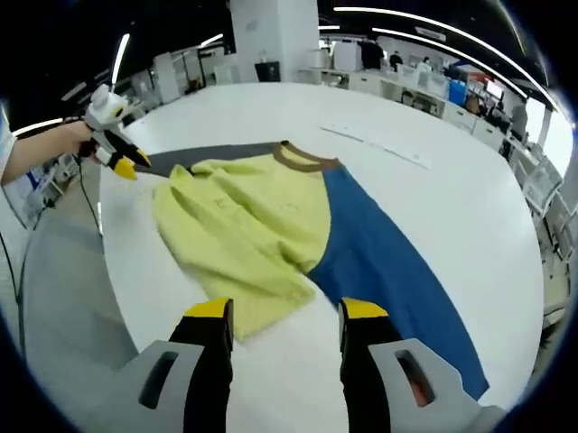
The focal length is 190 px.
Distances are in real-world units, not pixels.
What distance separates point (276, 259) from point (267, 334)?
0.08 meters

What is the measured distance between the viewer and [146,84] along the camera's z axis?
11.027 ft

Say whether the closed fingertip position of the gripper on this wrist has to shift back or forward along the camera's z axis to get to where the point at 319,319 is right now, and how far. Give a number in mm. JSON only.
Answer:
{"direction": "forward", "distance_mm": 39}

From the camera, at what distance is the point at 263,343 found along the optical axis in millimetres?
154

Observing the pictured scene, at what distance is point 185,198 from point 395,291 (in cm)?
31.5

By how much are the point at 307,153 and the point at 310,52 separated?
2505 mm

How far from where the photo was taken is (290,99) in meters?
0.69

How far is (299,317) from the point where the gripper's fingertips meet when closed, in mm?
62

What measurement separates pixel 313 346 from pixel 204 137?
1.839 ft

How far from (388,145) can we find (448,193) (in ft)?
0.60

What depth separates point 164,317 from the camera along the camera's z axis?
169 millimetres

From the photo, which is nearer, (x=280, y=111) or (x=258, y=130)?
(x=258, y=130)

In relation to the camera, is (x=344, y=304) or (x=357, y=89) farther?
(x=357, y=89)

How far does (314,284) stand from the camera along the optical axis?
0.19m

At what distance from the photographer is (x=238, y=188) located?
278mm

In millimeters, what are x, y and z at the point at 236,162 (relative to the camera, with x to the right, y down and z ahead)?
(-93, -101, 339)

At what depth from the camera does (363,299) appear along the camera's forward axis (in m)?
0.17

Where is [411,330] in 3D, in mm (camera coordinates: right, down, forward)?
(129, 117, 139)

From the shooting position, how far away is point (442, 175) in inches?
11.98

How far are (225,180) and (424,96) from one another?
159.67 inches

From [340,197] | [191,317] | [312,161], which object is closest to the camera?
[191,317]

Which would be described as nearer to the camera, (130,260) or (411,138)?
(130,260)

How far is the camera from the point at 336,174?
0.30m

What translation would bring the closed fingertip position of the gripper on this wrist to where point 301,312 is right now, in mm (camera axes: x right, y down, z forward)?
(4, 40, 46)

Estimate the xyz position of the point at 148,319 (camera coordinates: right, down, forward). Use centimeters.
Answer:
(-16.9, 12.7, 16.5)

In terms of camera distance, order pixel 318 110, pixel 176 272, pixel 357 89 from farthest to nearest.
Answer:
pixel 357 89 → pixel 318 110 → pixel 176 272

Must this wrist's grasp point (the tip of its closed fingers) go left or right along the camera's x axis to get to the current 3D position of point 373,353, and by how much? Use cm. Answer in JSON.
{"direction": "right", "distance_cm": 2.2}
